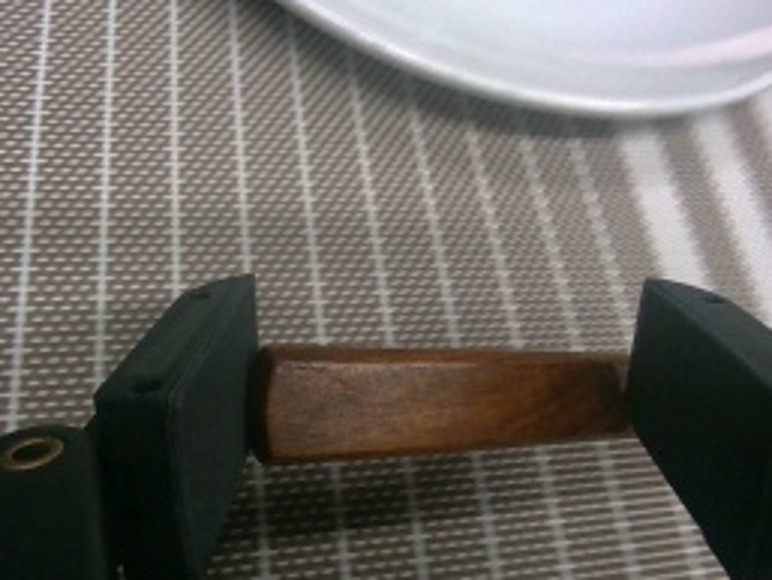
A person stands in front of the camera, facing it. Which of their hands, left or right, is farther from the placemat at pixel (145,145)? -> Left.
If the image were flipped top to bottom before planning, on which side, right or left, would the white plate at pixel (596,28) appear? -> Right.
